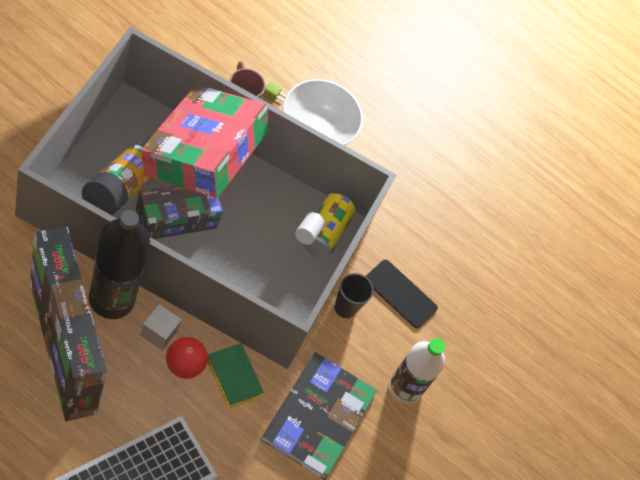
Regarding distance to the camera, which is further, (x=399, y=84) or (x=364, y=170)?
(x=399, y=84)

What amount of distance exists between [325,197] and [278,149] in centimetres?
14.2

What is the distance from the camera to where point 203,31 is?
2.82m

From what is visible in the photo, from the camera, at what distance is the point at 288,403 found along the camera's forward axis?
2.43 meters

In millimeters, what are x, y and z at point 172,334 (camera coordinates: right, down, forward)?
(-275, 176, 2433)

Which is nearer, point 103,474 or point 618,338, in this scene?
point 103,474

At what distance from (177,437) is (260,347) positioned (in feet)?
0.79

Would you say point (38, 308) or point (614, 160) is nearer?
point (38, 308)

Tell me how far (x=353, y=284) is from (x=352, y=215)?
16.0 centimetres

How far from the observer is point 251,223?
8.578 ft

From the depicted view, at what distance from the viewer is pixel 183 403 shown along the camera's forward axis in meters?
2.40

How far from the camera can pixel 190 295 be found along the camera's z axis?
2431 mm

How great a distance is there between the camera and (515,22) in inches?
119.87

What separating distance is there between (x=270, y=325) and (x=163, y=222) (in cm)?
30.4

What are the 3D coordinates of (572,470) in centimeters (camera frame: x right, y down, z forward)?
(48.8, 44.5, 252.2)

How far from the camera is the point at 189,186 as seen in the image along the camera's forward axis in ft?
8.02

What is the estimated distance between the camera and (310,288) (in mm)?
2575

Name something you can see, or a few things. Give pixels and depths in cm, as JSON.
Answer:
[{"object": "plug", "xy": [273, 92], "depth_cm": 275.1}, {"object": "sponge", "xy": [235, 376], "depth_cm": 242.2}]
